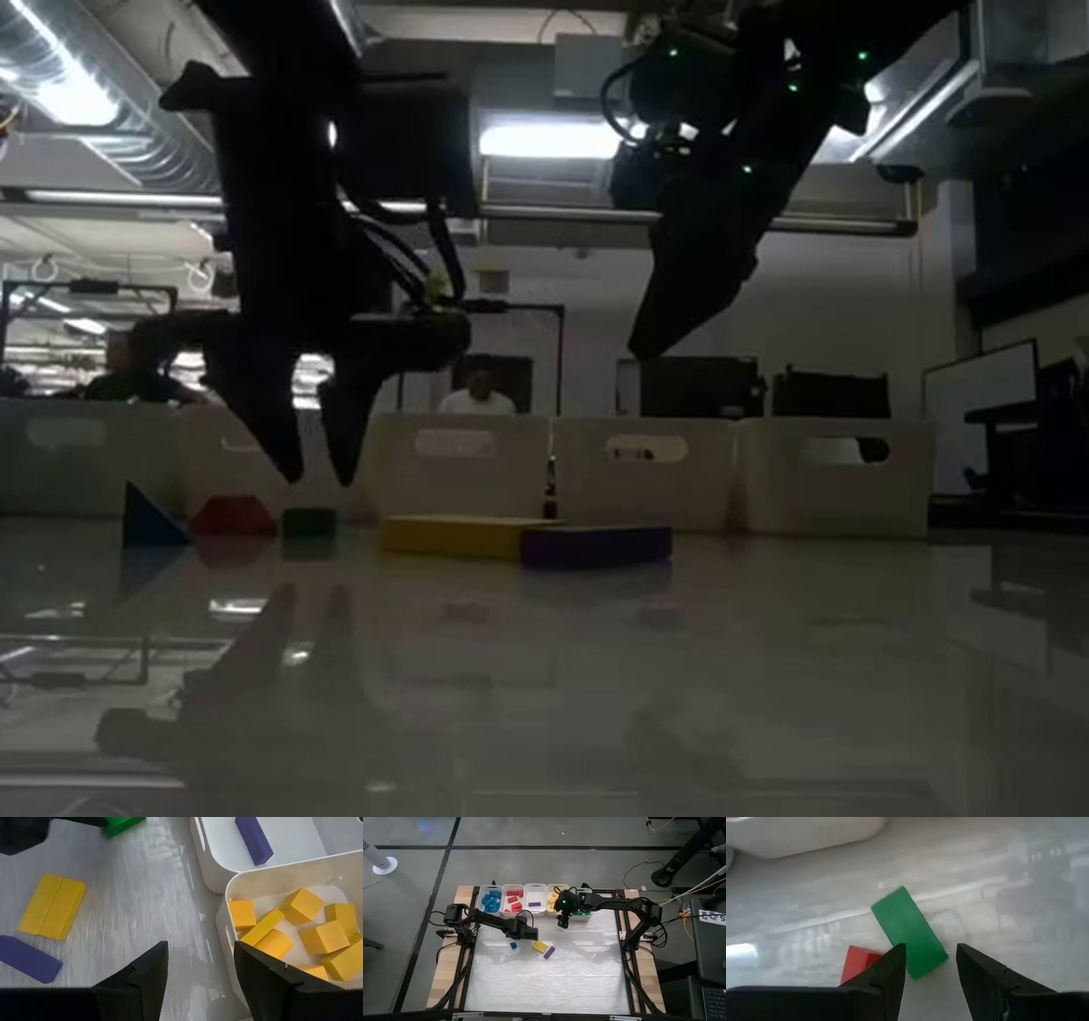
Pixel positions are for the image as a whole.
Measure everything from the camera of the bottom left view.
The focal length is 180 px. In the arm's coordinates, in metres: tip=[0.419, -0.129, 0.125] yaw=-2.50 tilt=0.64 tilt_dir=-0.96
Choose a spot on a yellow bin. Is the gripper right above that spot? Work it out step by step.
Yellow bin: at (238, 890)
Where the gripper would land: (187, 961)
Offset right in the image ~ 0.054 m
Offset up in the image ~ 0.072 m
Image right, in the arm's axes = (cos(yaw), sin(yaw)) = (cos(-2.50), sin(-2.50)) = (-0.801, -0.598)
Image up, in the arm's axes = (-sin(yaw), cos(yaw)) = (0.598, -0.801)
Move = offset right * image right + offset up * image up = 0.054 * (-0.801, -0.598) + 0.072 * (0.598, -0.801) = (0.000, -0.090) m
New position = tip + move = (0.419, -0.129) + (0.000, -0.090) = (0.419, -0.219) m
Distance to move = sqrt(0.000**2 + (-0.090)**2) = 0.090 m
Lined up (within 0.02 m)? 0.090 >= 0.02, so no
